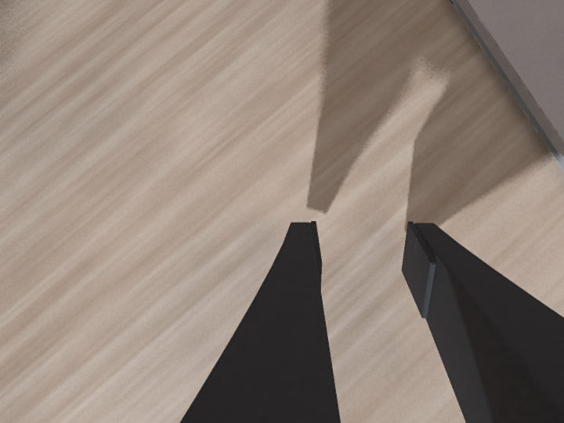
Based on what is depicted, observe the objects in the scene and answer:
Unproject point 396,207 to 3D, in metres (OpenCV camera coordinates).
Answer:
(0.037, -0.001, 0.151)

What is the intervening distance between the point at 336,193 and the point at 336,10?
0.075 meters

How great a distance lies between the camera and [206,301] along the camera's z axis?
0.151 meters

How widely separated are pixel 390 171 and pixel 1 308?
141mm

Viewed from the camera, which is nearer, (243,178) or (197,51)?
(243,178)

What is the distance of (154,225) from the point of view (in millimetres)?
163

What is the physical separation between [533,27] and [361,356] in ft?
0.394

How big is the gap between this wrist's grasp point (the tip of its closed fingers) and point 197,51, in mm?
105

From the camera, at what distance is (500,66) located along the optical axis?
0.526 feet

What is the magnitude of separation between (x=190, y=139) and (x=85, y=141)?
42 mm

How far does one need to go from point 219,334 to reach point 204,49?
10.9cm

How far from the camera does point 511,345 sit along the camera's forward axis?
76mm

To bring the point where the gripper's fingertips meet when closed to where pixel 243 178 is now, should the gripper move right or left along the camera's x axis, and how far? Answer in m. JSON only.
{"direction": "left", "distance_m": 0.036}

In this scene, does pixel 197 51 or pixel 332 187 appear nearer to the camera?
pixel 332 187

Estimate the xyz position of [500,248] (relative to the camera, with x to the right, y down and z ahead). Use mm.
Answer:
(67, 11, 142)

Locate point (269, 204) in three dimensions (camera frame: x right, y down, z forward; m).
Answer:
(-0.004, -0.003, 0.158)

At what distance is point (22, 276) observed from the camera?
0.539 ft

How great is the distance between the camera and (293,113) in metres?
0.168

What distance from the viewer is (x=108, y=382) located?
147 mm

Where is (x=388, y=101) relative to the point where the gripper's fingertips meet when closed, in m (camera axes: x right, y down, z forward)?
(0.015, -0.048, 0.031)

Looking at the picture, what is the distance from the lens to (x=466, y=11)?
16.8 cm

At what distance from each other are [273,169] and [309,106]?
27mm

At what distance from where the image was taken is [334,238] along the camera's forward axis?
0.151 meters
